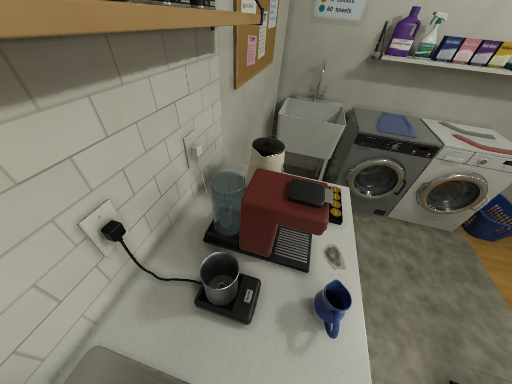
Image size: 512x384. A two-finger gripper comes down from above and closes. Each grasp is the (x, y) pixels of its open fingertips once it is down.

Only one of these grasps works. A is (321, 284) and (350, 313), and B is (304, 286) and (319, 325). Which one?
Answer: A

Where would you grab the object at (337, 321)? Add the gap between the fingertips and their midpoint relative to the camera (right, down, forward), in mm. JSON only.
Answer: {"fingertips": [[318, 286], [346, 320]], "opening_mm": 85, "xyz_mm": [179, 260, 465]}

